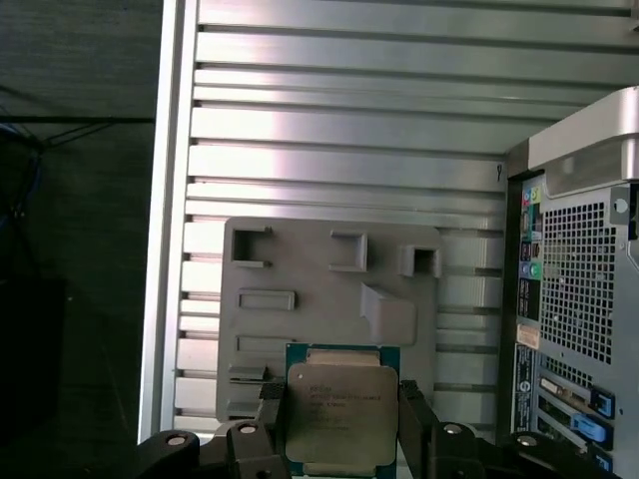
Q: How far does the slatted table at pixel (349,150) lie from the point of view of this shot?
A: 41.1 cm
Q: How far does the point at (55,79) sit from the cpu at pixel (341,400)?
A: 154.8 cm
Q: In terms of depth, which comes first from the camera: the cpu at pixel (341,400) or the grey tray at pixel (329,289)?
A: the cpu
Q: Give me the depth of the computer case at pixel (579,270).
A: 29.7 cm
